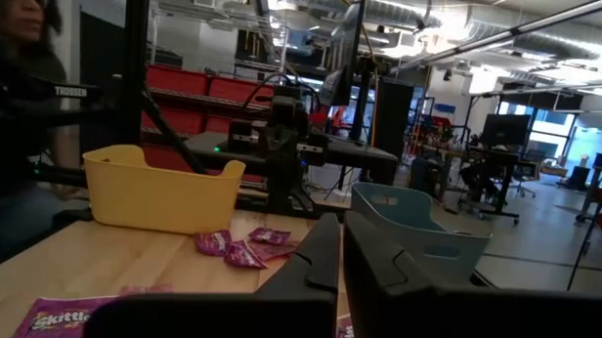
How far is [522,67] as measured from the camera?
17.399 ft

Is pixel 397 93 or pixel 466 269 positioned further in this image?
pixel 397 93

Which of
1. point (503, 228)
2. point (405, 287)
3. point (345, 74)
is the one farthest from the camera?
point (503, 228)

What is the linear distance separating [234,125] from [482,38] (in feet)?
16.93

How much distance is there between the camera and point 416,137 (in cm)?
557.3

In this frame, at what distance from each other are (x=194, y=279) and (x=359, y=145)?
105.5 centimetres

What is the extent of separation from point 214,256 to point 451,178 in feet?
18.12

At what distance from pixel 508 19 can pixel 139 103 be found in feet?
16.69

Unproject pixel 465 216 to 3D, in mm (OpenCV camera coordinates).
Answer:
(2289, 661, 4387)

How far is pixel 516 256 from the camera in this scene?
3201 millimetres

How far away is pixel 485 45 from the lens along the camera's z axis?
14.861 ft

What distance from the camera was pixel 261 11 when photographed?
4887mm

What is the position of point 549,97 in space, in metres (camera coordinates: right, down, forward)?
(4.207, -1.216, 5.322)

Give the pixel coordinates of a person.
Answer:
(33, 64)

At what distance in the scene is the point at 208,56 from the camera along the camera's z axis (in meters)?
5.05

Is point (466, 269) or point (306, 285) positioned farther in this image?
point (466, 269)

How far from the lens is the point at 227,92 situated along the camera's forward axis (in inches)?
107.09

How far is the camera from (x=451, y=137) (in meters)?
5.26
